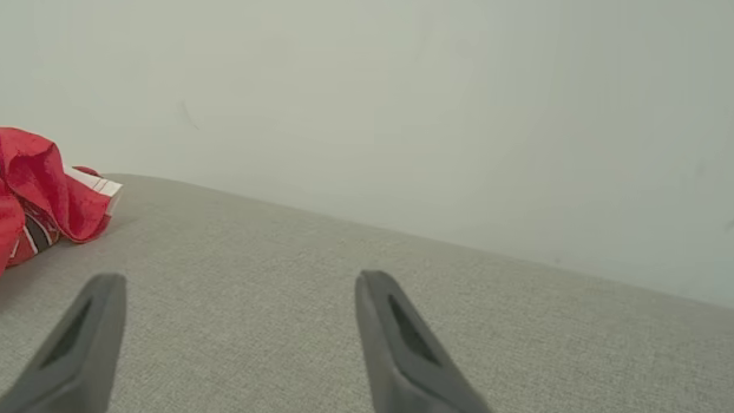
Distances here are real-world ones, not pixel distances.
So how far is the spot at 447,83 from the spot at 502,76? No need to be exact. About 0.05m.
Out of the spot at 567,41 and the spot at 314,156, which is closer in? The spot at 567,41.
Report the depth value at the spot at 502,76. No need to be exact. About 0.51m.
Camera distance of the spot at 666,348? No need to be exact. About 0.31m.
